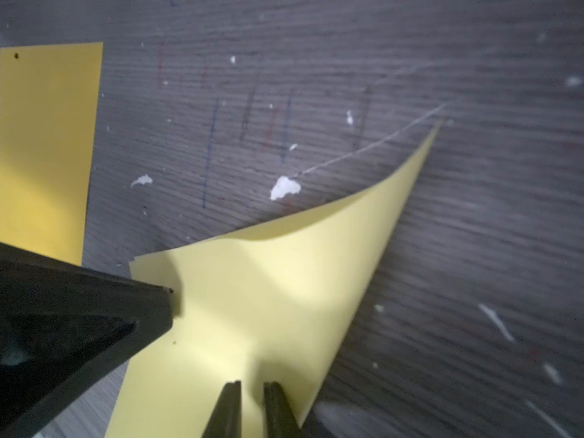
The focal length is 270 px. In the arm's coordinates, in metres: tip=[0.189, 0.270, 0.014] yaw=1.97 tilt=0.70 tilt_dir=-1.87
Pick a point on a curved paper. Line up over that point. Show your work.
Curved paper: at (270, 285)
Spot straight below the gripper: (259, 394)
Gap right in the picture ≈ 0.005 m
Gap up in the picture ≈ 0.037 m
Picture right, in the arm's axes = (cos(yaw), sin(yaw)) = (cos(1.97), sin(1.97)) = (-0.389, 0.921)
Picture up, in the arm's axes = (-sin(yaw), cos(yaw)) = (-0.921, -0.389)
Move = gap right × picture right + gap up × picture up = 0.005 × (-0.389, 0.921) + 0.037 × (-0.921, -0.389) = (-0.036, -0.010) m
Target = tip + move = (0.189, 0.270) + (-0.036, -0.010) = (0.153, 0.260) m
Length of the move = √((-0.036)² + (-0.010)²) = 0.037 m
Lined up before moving (within 0.02 m)? 0.037 ≥ 0.02, so no
